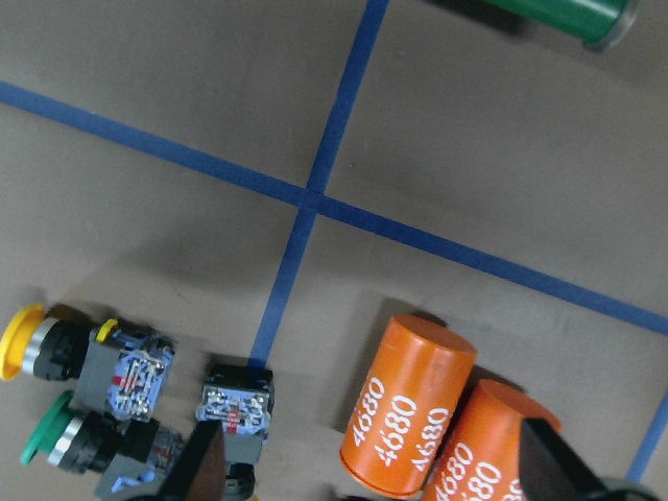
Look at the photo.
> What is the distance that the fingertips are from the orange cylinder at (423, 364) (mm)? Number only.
71
